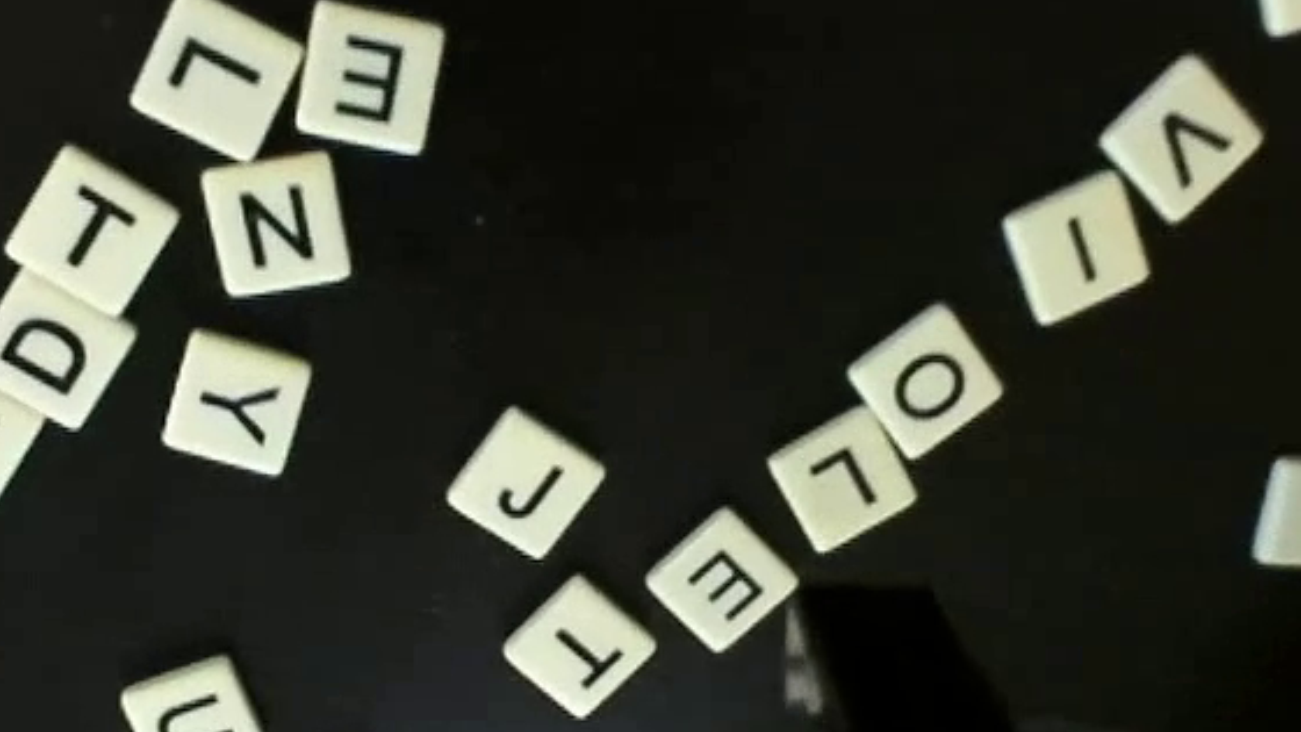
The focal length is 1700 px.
depth at the partly hidden tile at x=526, y=482 ... 275 millimetres
the partly hidden tile at x=526, y=482_width ... 19 millimetres
